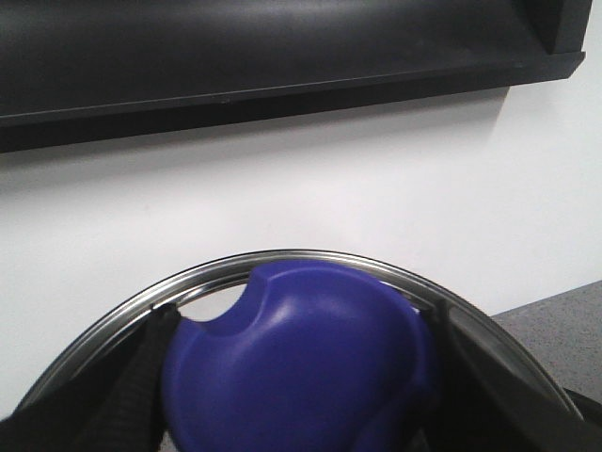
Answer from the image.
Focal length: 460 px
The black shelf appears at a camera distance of twenty-nine centimetres.
